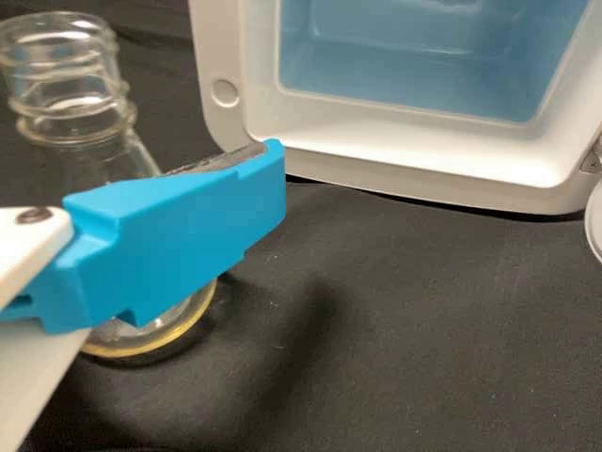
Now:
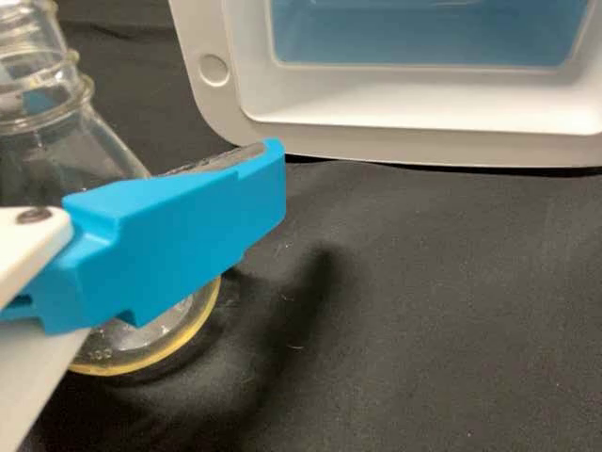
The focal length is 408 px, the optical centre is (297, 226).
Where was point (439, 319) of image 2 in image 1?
[402, 334]
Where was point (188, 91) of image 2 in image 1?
[194, 102]
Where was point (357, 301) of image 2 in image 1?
[334, 312]
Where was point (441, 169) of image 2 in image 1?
[417, 202]
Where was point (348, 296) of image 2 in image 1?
[327, 306]
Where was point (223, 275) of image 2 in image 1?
[219, 278]
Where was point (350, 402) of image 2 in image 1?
[321, 397]
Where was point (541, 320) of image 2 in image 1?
[487, 342]
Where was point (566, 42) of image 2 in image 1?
[536, 103]
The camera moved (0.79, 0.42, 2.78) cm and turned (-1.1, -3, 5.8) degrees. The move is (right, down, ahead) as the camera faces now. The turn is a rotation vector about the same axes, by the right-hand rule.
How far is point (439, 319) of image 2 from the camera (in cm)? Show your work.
Match in image 1: (402, 334)
Lens distortion: small
With the camera's turn undone = (402, 334) rotated by (1.1, 3, -5.8) degrees = (435, 315)
Shift in x = 435 - 439 = -4 px, too small to triangulate
Depth by eye: about 18.4 cm
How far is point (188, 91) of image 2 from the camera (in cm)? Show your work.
Match in image 1: (194, 102)
Lens distortion: small
With the camera's turn undone = (194, 102) rotated by (1.1, 3, -5.8) degrees = (204, 105)
Shift in x = 204 - 188 = 16 px
Pixels from centre = 204 - 297 = -93 px
Depth = (focal length * move right - pixels from centre * move ahead) / shift = (408 * 0.79 - (-93) * 2.78) / 16 = (322.32 - (-258.54)) / 16 = 580.86 / 16 = 36.3 cm
